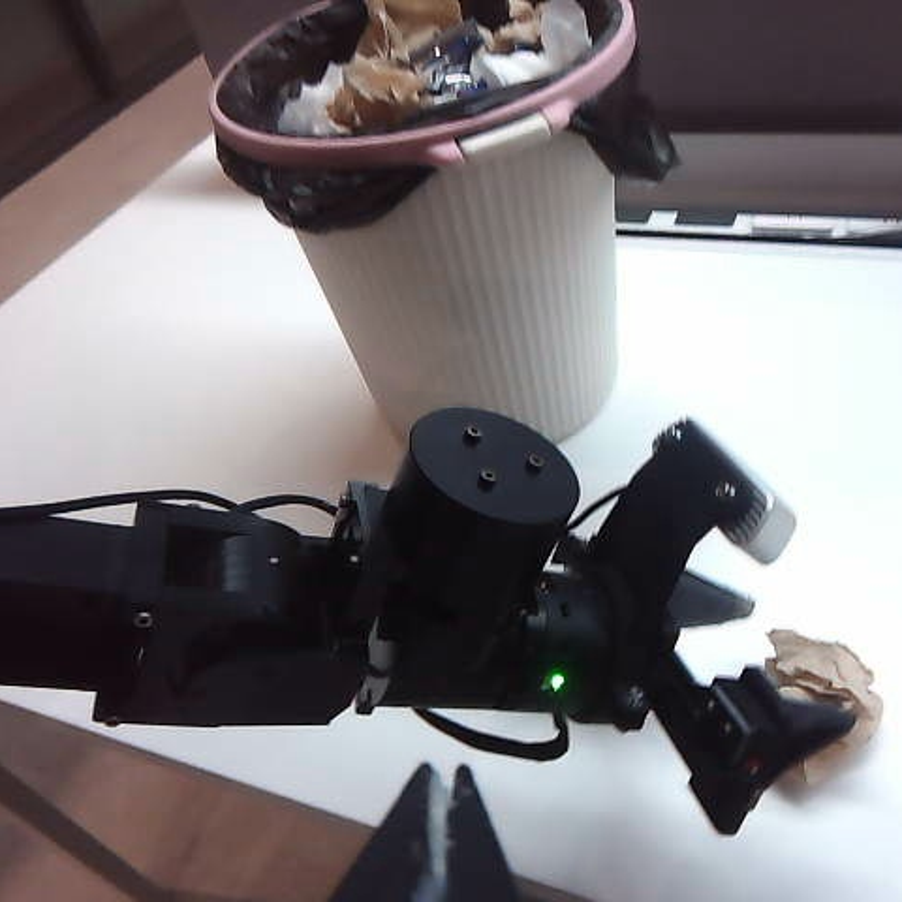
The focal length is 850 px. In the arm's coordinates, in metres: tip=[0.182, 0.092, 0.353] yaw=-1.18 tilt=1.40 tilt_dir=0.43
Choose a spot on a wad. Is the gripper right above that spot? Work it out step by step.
Wad: pixel (829, 683)
Where the gripper would land: below the picture
Gap right in the picture ≈ 0.098 m
Gap up in the picture ≈ 0.198 m
Picture right, in the arm's axes = (cos(yaw), sin(yaw)) = (cos(-1.18), sin(-1.18)) = (0.381, -0.925)
Picture up, in the arm's axes = (-sin(yaw), cos(yaw)) = (0.925, 0.381)
Move = gap right × picture right + gap up × picture up = 0.098 × (0.381, -0.925) + 0.198 × (0.925, 0.381) = (0.220, -0.015) m
Target = tip + move = (0.182, 0.092) + (0.220, -0.015) = (0.402, 0.077) m
Distance to move = √(0.220² + (-0.015)²) = 0.221 m
Lined up (within 0.02 m)? 0.221 ≥ 0.02, so no
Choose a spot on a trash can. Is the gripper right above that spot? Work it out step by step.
Trash can: pixel (487, 282)
Where the gripper would land: below the picture
Gap right in the picture ≈ -0.050 m
Gap up in the picture ≈ 0.383 m
Picture right, in the arm's axes = (cos(yaw), sin(yaw)) = (cos(-1.18), sin(-1.18)) = (0.381, -0.925)
Picture up, in the arm's axes = (-sin(yaw), cos(yaw)) = (0.925, 0.381)
Move = gap right × picture right + gap up × picture up = -0.050 × (0.381, -0.925) + 0.383 × (0.925, 0.381) = (0.335, 0.192) m
Target = tip + move = (0.182, 0.092) + (0.335, 0.192) = (0.517, 0.284) m
Distance to move = √(0.335² + 0.192²) = 0.386 m
Lined up (within 0.02 m)? 0.386 ≥ 0.02, so no
